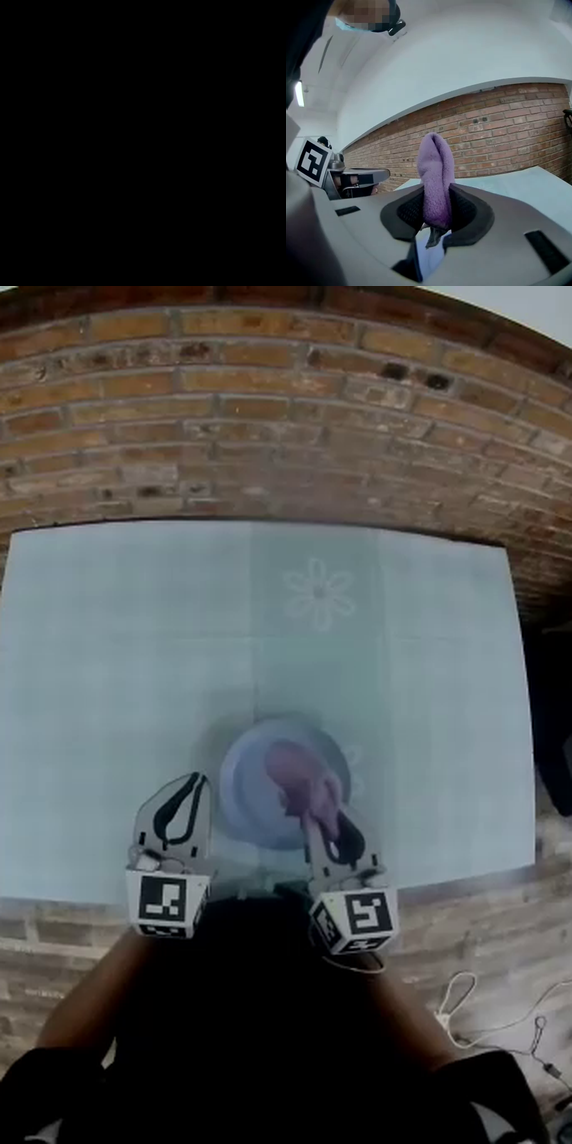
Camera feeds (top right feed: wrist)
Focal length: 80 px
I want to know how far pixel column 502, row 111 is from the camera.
Roughly 18.3 in.
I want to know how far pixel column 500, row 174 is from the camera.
Roughly 18.7 in.
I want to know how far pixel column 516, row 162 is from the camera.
Roughly 16.8 in.
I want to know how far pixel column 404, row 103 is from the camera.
Roughly 27.1 in.
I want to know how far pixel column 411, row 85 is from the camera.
Roughly 25.3 in.
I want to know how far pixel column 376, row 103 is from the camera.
Roughly 35.5 in.
